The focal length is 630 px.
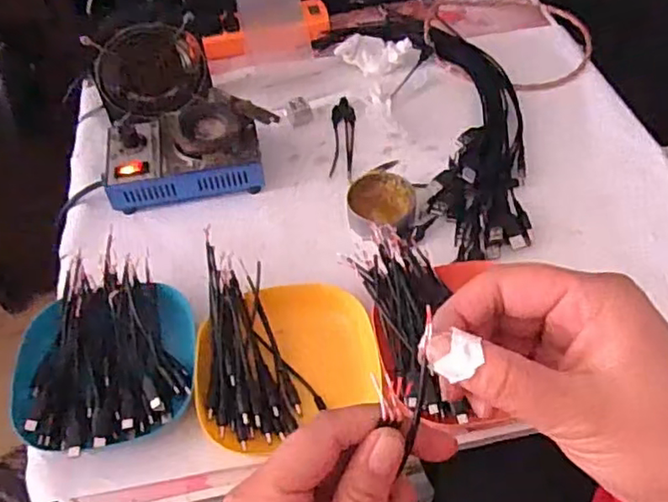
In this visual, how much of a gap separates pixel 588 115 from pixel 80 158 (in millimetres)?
553

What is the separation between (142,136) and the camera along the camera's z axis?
638 mm

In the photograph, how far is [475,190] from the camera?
23.34 inches

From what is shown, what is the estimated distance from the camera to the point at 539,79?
0.712m

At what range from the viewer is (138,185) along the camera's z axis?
608mm

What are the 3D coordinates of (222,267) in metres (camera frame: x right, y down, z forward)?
(-0.093, 0.014, 0.528)

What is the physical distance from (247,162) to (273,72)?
17.0cm

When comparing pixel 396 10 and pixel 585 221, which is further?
pixel 396 10

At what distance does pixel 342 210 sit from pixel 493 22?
1.200 ft

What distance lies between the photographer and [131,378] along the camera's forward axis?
491mm

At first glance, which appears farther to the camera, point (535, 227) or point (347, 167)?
point (347, 167)

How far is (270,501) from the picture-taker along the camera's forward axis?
234 millimetres

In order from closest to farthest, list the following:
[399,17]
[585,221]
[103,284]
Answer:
[103,284] < [585,221] < [399,17]

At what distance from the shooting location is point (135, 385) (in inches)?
19.20

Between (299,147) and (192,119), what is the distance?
11.9cm

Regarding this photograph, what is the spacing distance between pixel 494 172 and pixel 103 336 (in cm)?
38.0

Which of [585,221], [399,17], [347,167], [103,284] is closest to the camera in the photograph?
[103,284]

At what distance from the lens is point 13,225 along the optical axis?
997mm

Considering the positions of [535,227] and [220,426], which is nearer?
[220,426]

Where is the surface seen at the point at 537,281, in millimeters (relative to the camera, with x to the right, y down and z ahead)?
(79, 12, 245)

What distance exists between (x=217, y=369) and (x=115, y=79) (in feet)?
1.156

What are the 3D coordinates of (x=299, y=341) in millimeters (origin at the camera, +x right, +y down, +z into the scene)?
(-28, 73, 512)

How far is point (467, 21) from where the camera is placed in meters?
0.804
